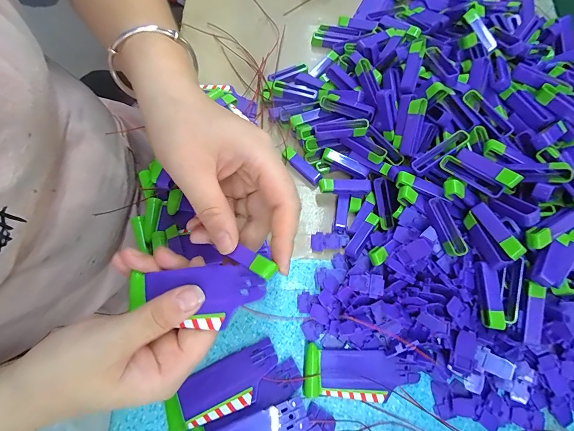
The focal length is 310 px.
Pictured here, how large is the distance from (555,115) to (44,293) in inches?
17.40

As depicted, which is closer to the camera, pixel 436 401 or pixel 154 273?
pixel 154 273

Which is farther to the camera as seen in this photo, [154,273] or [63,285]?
[63,285]

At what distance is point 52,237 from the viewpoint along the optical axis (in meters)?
0.26

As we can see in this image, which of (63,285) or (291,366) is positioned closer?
(291,366)

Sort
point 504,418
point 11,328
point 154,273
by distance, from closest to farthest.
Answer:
1. point 154,273
2. point 504,418
3. point 11,328

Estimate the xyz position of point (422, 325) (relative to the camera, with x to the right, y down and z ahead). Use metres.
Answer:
(0.104, 0.084, 0.240)

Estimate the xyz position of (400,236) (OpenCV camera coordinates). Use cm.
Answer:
(9.2, 1.7, 25.4)

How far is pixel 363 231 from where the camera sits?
27.7cm

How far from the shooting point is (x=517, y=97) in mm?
255

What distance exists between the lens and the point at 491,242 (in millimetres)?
221

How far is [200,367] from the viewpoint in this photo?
0.818ft

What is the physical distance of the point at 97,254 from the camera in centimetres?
29.4

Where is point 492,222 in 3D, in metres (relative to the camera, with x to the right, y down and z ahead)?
(0.148, 0.005, 0.226)

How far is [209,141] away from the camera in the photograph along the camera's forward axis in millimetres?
183

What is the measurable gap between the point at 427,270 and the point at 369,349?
7.7 centimetres

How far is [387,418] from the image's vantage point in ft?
0.79

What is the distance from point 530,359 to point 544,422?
49 millimetres

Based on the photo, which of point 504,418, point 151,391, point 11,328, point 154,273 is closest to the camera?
point 151,391

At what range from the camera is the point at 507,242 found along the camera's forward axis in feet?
0.71

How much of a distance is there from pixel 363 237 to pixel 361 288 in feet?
0.16

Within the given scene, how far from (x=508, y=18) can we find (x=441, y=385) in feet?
1.11

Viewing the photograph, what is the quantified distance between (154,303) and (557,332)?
0.27 m
